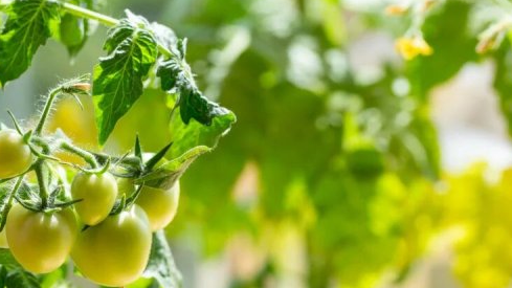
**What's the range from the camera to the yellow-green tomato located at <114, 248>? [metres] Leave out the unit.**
0.506

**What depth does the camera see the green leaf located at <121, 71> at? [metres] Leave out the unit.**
0.522

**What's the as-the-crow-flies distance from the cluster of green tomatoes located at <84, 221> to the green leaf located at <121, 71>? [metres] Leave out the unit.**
0.053

